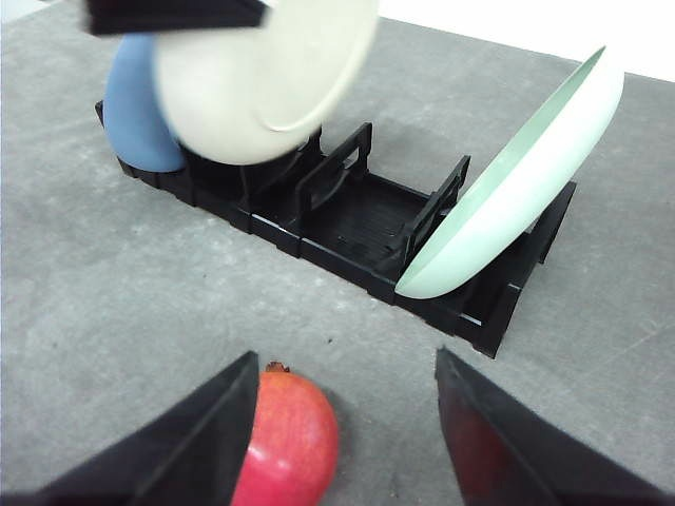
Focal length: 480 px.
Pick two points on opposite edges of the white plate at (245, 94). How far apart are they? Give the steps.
True size ≈ 13.1 cm
Edge pixels: (164, 110), (366, 54)
Size in the image = sqrt((366 - 164)^2 + (110 - 54)^2) = 210 px
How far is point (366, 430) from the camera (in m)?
0.309
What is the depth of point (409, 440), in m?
0.305
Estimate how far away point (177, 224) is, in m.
0.443
